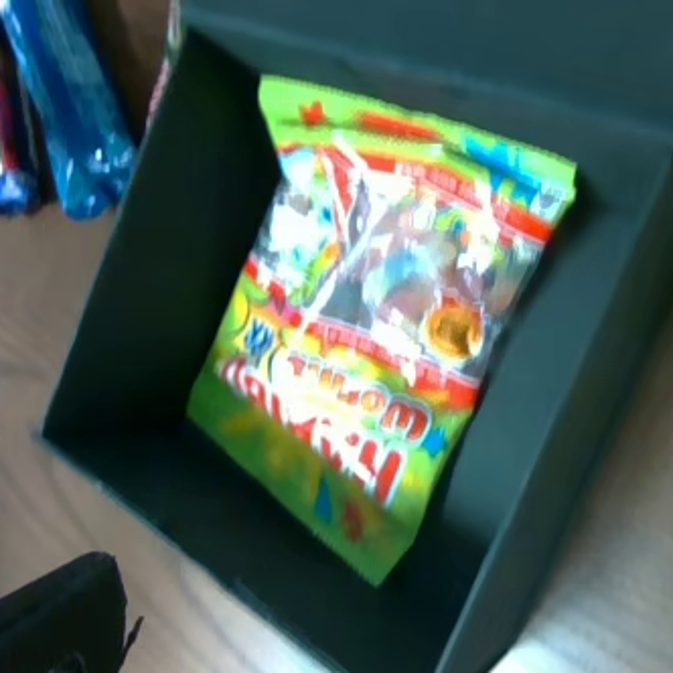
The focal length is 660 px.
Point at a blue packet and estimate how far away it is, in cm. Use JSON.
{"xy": [86, 132], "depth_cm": 34.5}
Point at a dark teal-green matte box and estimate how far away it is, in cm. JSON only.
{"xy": [590, 82], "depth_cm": 18.4}
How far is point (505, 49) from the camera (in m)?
0.199
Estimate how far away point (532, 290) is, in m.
0.264
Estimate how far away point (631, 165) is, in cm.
19.5
